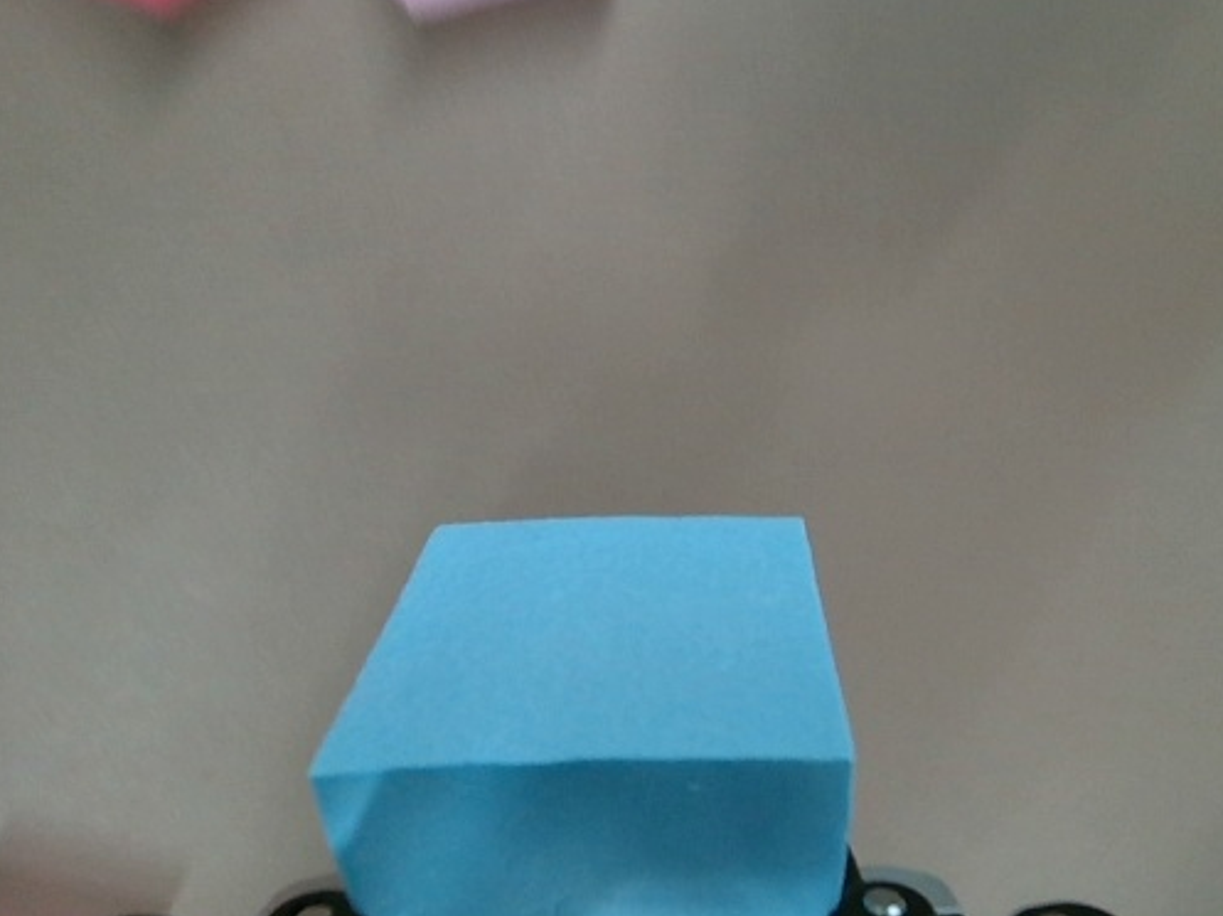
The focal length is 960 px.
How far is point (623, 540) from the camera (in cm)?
14.4
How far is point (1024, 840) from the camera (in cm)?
39.1
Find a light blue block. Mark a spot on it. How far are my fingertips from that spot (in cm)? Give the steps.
Where the fingertips would meet: at (624, 816), depth ≈ 16.4 cm
Light blue block: at (579, 774), depth ≈ 9.9 cm
Ahead = object depth − fingertip depth = 9.9 − 16.4 = -6.5 cm
Right of the fingertips ≈ 0.0 cm
Down from the fingertips ≈ -2.8 cm
Straight-line distance = √(ahead² + right² + down²) = √((-6.5)² + 0.0² + (-2.8)²) = 7.1 cm
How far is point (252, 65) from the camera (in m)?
0.263
